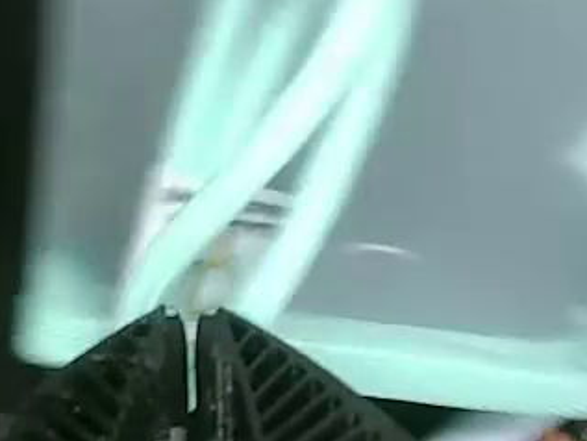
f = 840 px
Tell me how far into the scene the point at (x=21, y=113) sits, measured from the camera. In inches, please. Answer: ~6.3 in
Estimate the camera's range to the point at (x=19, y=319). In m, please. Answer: ~0.167 m
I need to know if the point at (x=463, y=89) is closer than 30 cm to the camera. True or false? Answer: True
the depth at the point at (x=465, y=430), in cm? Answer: ~17.7 cm
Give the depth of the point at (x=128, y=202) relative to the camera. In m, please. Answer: ~0.168 m
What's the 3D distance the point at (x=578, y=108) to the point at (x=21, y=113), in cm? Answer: ~11.3 cm
